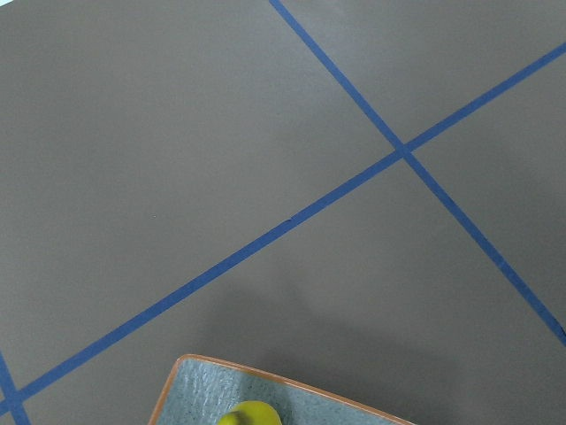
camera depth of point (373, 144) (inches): 16.0
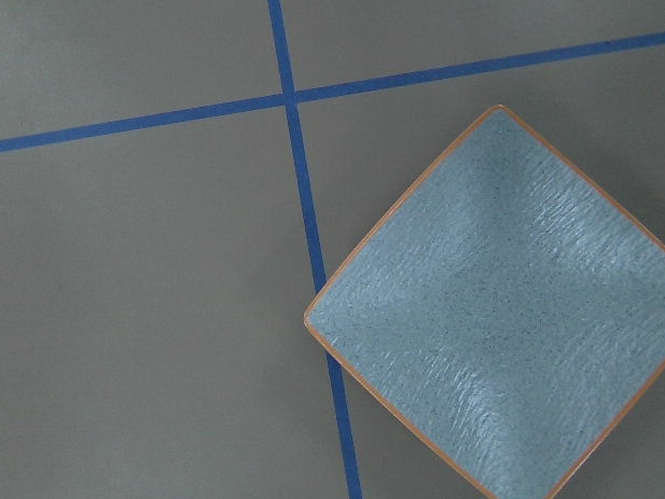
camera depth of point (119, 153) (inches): 16.3
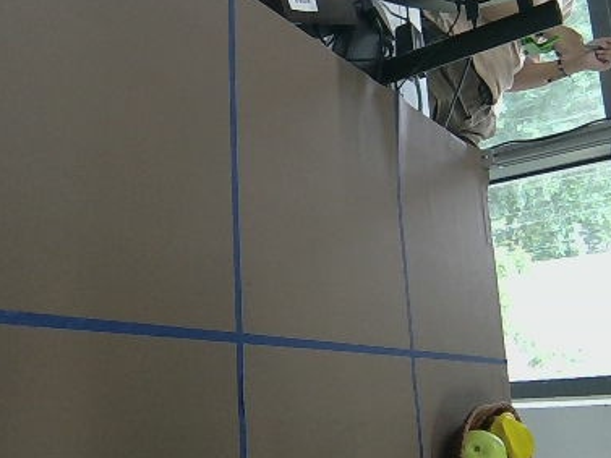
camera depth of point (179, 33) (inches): 29.3
